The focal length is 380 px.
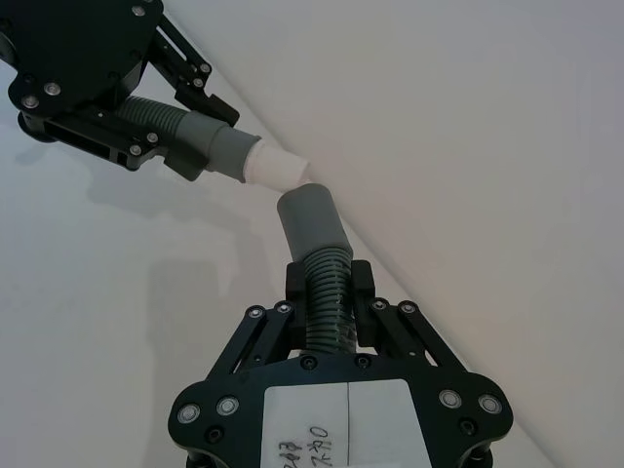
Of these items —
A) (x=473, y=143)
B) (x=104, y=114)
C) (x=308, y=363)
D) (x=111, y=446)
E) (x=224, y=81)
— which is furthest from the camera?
(x=224, y=81)

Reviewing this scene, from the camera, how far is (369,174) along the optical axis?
1.357 feet

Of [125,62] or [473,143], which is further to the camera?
[473,143]

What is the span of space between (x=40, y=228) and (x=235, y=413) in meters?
0.234

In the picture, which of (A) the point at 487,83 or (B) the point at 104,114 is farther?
(A) the point at 487,83

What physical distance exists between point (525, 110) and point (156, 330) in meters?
0.313

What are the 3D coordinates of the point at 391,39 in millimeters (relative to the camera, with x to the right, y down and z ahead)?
(71, -177, 347)

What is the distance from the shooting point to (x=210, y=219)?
0.321m

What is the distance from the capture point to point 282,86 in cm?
44.7

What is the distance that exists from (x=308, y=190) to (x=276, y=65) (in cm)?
32.0

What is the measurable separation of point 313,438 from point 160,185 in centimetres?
27.4

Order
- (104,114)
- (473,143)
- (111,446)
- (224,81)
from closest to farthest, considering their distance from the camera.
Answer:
(104,114), (111,446), (473,143), (224,81)

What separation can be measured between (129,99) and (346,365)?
13.9 cm

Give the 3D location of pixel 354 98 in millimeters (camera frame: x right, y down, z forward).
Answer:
(42, -139, 394)

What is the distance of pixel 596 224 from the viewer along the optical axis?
0.936 ft

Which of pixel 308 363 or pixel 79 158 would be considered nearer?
pixel 308 363

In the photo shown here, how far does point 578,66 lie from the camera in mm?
263

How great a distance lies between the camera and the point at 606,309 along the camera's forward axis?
0.298m

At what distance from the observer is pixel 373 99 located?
379 mm

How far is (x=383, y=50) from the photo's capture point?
1.165ft

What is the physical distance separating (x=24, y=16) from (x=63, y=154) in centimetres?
18.5

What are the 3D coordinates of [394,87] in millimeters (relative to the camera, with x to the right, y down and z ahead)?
(76, -139, 360)

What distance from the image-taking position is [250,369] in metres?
0.124
